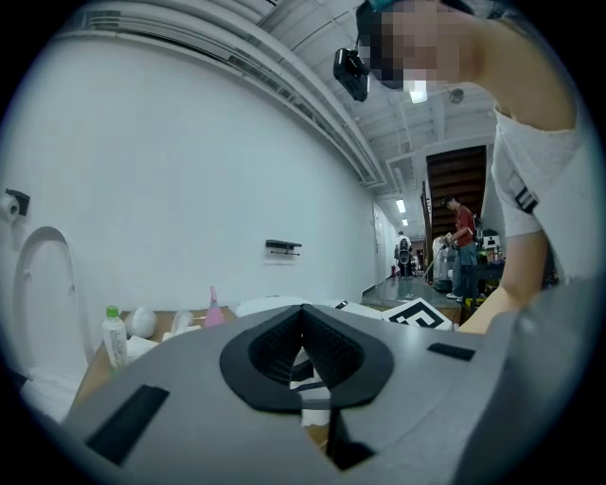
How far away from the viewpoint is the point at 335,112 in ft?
4.58

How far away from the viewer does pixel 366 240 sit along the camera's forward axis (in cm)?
253.1

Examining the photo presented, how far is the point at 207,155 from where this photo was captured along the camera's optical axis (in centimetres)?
70.3

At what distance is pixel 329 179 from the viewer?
171.4 centimetres

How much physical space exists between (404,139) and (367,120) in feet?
2.46

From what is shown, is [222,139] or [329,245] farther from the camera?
[329,245]

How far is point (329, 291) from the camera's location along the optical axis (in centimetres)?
151.5

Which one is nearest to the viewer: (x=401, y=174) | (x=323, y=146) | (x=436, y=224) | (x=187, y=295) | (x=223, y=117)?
(x=187, y=295)

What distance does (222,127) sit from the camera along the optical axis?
0.75 m

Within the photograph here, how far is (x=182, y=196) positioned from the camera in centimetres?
61.1

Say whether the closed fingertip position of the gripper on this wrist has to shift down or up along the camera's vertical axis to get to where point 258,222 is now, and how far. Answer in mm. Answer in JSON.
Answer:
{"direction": "up", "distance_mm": 184}

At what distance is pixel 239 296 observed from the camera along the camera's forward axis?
810 millimetres

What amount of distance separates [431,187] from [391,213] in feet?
6.96

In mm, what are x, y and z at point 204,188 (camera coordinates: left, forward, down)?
(563, 701, -306)

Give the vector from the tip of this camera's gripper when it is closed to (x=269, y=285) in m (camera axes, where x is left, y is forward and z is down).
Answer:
(0.248, 0.867, 0.264)

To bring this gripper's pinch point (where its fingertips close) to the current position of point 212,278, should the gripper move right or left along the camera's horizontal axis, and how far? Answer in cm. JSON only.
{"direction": "left", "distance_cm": 51.3}

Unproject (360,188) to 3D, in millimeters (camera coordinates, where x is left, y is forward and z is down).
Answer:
(-1109, 2571, -1031)

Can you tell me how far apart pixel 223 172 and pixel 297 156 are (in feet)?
2.61

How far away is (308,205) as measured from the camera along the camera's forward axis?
4.446 ft

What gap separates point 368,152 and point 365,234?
1374 millimetres

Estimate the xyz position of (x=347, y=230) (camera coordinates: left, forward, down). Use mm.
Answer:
(-630, 1951, -147)

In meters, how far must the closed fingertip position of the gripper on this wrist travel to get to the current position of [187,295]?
0.81

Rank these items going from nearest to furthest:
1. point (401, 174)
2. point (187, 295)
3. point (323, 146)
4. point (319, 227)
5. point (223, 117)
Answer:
point (187, 295) < point (223, 117) < point (319, 227) < point (323, 146) < point (401, 174)

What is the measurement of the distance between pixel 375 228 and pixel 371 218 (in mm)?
294

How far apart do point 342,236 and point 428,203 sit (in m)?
2.96

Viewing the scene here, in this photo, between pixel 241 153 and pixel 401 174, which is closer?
pixel 241 153

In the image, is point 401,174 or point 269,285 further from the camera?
point 401,174
